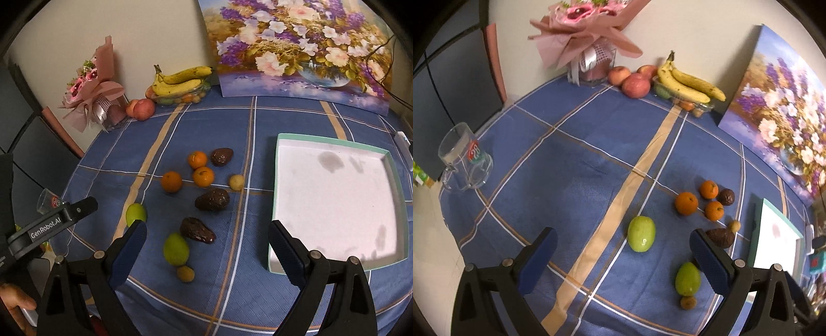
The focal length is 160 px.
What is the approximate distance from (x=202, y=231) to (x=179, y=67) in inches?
20.76

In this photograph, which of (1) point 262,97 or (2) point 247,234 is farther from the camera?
(1) point 262,97

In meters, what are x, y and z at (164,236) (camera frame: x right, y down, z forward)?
(-0.070, 0.100, 0.251)

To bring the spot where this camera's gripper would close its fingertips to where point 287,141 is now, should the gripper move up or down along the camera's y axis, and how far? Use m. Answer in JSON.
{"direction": "up", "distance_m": 0.105}

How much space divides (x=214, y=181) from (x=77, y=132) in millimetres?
1424

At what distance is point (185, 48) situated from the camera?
1.285ft

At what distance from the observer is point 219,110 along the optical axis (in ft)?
1.300

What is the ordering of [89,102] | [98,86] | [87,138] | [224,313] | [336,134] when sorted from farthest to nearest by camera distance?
[87,138] → [98,86] → [89,102] → [336,134] → [224,313]

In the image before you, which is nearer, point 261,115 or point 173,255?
point 173,255

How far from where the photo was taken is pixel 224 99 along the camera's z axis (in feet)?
1.402

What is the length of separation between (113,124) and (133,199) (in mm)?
392

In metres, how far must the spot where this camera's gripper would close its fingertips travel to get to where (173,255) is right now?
0.112

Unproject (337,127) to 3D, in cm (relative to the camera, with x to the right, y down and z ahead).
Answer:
(30.5, -11.6, 25.8)

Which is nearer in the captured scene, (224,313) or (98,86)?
(224,313)

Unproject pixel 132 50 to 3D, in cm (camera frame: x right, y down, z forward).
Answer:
(-28.1, -48.6, 41.1)

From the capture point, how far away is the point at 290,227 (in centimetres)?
20.1

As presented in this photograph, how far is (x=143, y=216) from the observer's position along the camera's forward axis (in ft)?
0.864

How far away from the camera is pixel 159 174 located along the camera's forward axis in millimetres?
330

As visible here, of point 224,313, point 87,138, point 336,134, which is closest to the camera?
point 224,313

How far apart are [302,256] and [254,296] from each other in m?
0.159

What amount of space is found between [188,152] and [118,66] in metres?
0.546

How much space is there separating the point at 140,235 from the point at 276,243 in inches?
3.56

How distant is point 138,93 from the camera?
581 mm

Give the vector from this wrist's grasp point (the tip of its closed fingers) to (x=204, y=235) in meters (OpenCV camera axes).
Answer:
(-0.004, 0.048, 0.089)

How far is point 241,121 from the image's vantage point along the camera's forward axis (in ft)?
1.141

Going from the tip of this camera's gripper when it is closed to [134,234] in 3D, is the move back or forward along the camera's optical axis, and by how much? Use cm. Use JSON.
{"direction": "back", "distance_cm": 4.3}

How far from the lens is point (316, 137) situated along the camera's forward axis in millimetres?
237
